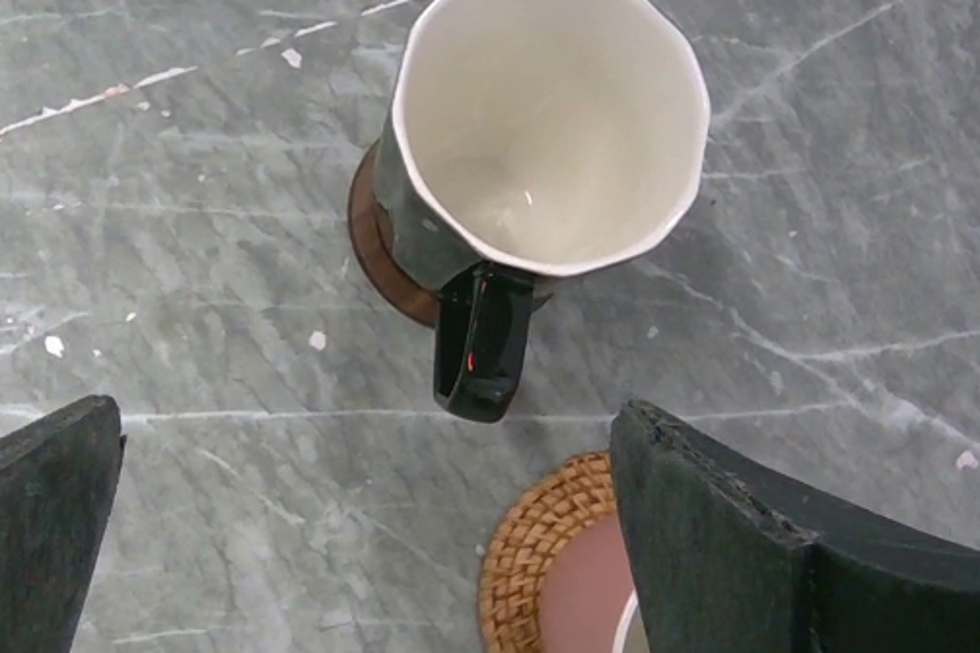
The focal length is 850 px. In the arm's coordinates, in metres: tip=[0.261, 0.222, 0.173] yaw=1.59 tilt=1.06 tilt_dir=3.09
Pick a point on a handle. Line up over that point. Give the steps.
Handle: pixel (487, 300)
Spot straight below the gripper: (330, 447)
Gap right in the image ≈ 0.036 m
Gap up in the image ≈ 0.034 m
Image right, in the arm's axes = (cos(yaw), sin(yaw)) = (cos(1.59), sin(1.59)) = (-0.019, 1.000)
Image up, in the arm's axes = (-sin(yaw), cos(yaw)) = (-1.000, -0.019)
Move = gap right × image right + gap up × image up = 0.036 × (-0.019, 1.000) + 0.034 × (-1.000, -0.019) = (-0.035, 0.035) m
New position = tip + move = (0.261, 0.222) + (-0.035, 0.035) = (0.226, 0.257) m
Distance to move = √((-0.035)² + 0.035²) = 0.049 m
Lined up already (within 0.02 m)? 0.049 ≥ 0.02, so no
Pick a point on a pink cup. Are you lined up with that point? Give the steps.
Pink cup: pixel (595, 648)
Spot straight below the gripper: (330, 447)
Gap right in the image ≈ 0.065 m
Gap up in the image ≈ -0.053 m
Image right, in the arm's axes = (cos(yaw), sin(yaw)) = (cos(1.59), sin(1.59)) = (-0.019, 1.000)
Image up, in the arm's axes = (-sin(yaw), cos(yaw)) = (-1.000, -0.019)
Move = gap right × image right + gap up × image up = 0.065 × (-0.019, 1.000) + (-0.053) × (-1.000, -0.019) = (0.052, 0.066) m
New position = tip + move = (0.261, 0.222) + (0.052, 0.066) = (0.313, 0.288) m
Distance to move = √(0.052² + 0.066²) = 0.084 m
Lined up (within 0.02 m)? 0.084 ≥ 0.02, so no
